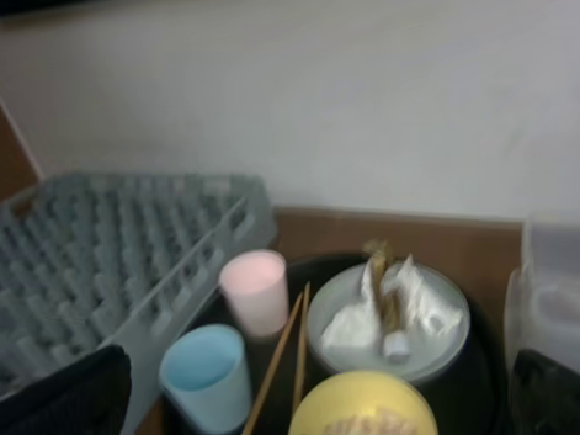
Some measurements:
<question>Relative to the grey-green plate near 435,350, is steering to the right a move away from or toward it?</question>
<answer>toward</answer>
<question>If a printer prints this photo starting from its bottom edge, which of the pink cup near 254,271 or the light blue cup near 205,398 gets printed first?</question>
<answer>the light blue cup</answer>
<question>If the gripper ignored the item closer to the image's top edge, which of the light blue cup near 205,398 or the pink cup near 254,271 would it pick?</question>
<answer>the light blue cup</answer>
